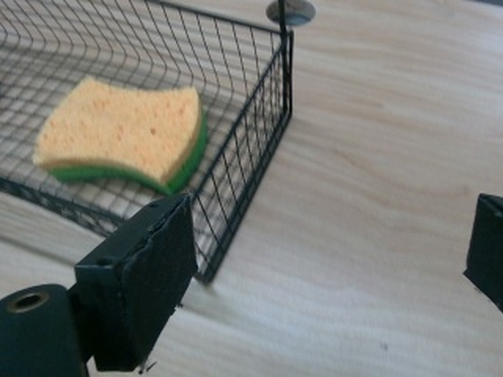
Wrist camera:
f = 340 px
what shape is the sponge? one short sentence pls It's roughly rectangular with inward-curving long sides.
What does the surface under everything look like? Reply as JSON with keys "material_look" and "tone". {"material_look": "wood grain", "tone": "light"}
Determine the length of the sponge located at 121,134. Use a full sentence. Lengthwise, the sponge located at 121,134 comes in at around 0.105m.
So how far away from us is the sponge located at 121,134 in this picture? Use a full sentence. The estimated depth of the sponge located at 121,134 from the camera is 0.220m.
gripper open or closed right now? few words Open, jaws apart
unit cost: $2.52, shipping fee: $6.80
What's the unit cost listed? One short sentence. The unit cost is $2.52.
